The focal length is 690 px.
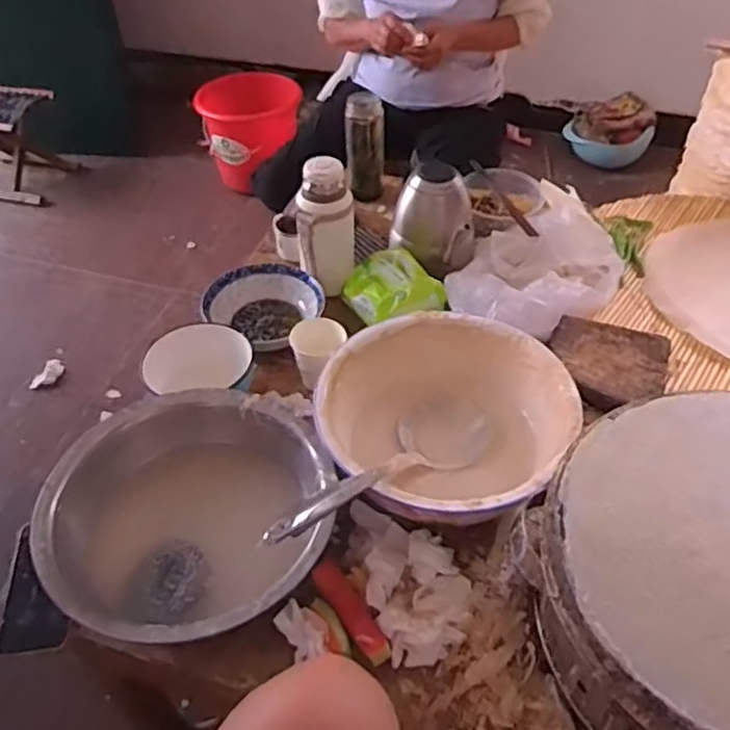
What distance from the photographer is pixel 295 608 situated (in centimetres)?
66.7

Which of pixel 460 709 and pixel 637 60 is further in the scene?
pixel 637 60

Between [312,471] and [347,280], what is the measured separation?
348 millimetres

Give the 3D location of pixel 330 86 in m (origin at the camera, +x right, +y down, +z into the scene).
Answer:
(-0.082, -0.654, 1.629)

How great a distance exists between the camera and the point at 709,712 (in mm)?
486

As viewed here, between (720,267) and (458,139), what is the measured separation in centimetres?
66.9

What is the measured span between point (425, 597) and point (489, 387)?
26.7cm

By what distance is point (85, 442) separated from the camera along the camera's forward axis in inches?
28.53

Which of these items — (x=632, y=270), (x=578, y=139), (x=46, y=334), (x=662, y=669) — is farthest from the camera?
(x=578, y=139)

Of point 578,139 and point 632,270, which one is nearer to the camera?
point 632,270

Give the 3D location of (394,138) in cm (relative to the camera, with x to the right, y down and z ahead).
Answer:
(6.2, -47.4, 145.2)

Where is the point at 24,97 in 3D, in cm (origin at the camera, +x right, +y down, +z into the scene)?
(-99.2, -78.0, 201.9)

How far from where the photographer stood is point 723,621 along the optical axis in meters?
0.529

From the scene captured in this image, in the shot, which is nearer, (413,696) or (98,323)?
(413,696)

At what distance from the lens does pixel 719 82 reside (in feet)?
3.771

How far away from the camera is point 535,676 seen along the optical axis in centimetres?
63.3

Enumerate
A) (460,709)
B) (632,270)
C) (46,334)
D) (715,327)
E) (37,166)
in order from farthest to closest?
1. (37,166)
2. (46,334)
3. (632,270)
4. (715,327)
5. (460,709)

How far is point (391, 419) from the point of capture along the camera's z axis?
827mm

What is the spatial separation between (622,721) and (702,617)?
102 millimetres

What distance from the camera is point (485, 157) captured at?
153.7 cm

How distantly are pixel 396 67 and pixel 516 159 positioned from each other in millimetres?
693

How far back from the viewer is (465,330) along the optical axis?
2.754 feet

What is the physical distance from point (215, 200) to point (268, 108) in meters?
0.284
